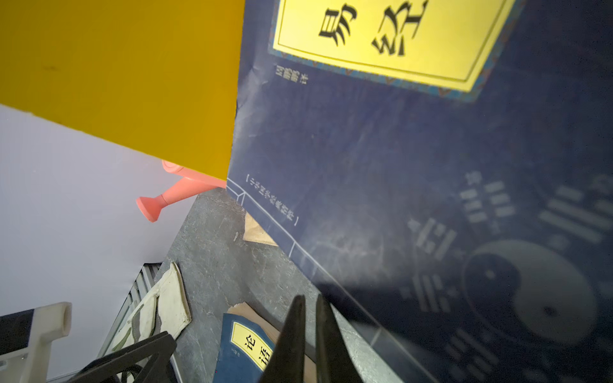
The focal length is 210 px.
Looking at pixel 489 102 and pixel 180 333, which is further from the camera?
pixel 180 333

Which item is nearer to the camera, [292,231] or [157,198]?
[292,231]

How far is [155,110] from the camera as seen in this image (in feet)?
0.365

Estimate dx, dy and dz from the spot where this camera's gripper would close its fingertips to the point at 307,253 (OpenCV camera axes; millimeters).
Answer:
(0, -21, 2)

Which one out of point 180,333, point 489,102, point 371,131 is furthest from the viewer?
point 180,333

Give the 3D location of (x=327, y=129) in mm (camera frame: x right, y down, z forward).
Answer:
(8, -22, 94)

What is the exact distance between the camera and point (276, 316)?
11.61 inches

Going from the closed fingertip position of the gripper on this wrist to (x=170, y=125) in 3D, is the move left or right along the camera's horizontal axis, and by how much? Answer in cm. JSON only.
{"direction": "left", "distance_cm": 7.6}

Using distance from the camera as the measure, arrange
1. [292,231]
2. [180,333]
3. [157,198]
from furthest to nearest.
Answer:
[180,333] → [157,198] → [292,231]

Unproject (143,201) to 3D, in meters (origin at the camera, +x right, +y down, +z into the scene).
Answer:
(-0.253, 0.024, 0.326)

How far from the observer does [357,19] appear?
0.274 ft

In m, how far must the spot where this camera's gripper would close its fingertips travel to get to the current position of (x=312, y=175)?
0.054

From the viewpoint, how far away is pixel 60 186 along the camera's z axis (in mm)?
364

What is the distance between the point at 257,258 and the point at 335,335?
0.294m

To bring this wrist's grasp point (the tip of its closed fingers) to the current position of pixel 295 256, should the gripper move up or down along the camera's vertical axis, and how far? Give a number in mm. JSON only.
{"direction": "up", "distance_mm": 19}

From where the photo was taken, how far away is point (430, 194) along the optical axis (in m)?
0.067

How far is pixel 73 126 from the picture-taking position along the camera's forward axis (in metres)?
0.093

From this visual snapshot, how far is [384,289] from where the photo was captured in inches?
3.00

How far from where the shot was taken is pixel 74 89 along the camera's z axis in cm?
8.9

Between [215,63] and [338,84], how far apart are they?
0.077m

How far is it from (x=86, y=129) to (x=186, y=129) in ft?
0.136

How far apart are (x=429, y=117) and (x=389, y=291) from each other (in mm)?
56

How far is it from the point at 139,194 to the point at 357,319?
0.523 m

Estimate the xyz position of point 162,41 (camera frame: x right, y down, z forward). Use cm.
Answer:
(-7.0, -6.4, 10.2)

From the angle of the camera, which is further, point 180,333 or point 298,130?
point 180,333

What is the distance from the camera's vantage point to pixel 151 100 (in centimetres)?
10.9
